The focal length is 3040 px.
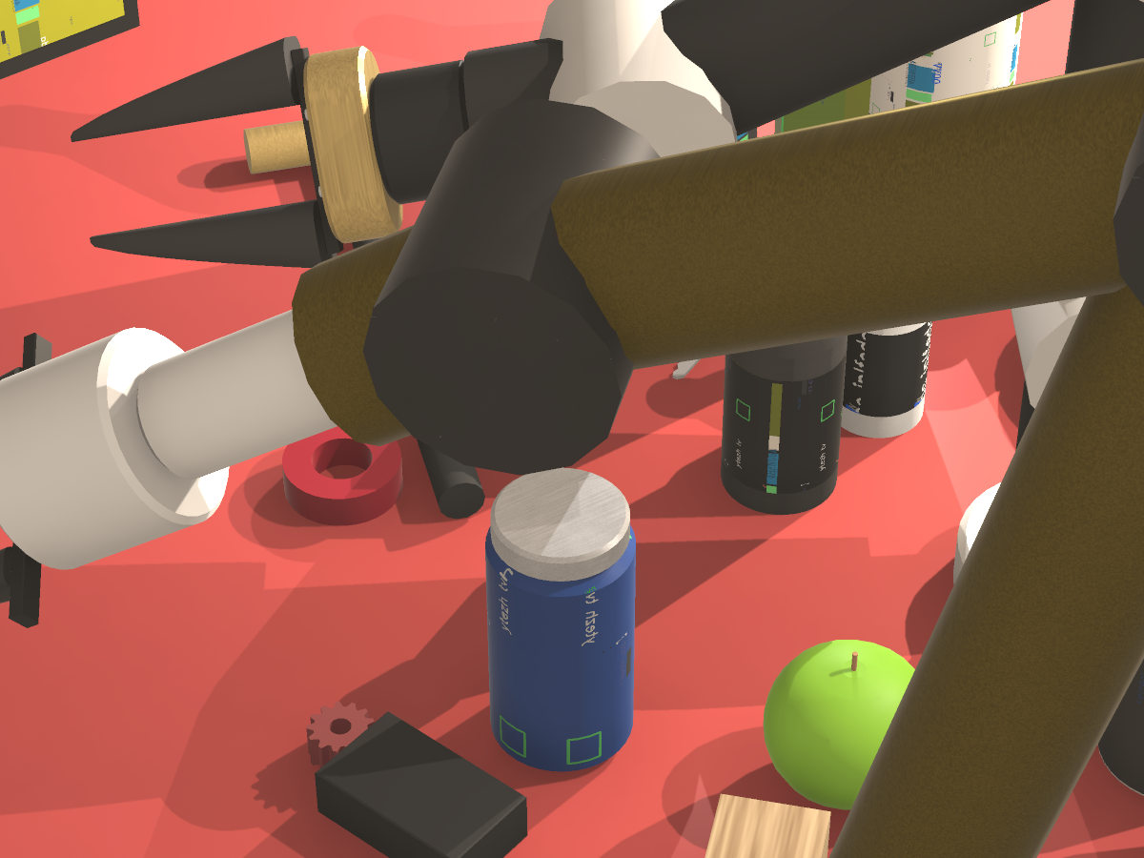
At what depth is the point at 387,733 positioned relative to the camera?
142.8cm

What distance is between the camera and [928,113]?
0.863 m

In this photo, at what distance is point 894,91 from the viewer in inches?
68.88

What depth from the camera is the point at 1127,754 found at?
56.01 inches

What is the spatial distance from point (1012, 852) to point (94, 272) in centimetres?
87.8

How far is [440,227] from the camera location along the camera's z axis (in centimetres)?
92.8

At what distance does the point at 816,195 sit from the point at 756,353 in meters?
0.649

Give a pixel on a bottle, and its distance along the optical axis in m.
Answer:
[783,425], 1.541 m

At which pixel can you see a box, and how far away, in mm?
(418,797), 1398 mm

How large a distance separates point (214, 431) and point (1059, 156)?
311 millimetres

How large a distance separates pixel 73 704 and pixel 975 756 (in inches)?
25.10

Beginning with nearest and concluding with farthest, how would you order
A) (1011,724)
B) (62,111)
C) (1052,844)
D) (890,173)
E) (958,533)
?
1. (890,173)
2. (1011,724)
3. (1052,844)
4. (958,533)
5. (62,111)

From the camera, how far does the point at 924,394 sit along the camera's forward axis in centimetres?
162.9

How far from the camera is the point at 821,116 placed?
1588 mm

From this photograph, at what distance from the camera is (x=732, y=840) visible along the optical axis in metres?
1.350

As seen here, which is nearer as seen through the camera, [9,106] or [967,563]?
[967,563]

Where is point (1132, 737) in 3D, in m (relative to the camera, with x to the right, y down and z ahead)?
(0.261, 0.144, 1.414)

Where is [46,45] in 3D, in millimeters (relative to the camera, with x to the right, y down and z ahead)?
(-293, -214, 1690)

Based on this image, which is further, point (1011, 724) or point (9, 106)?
point (9, 106)
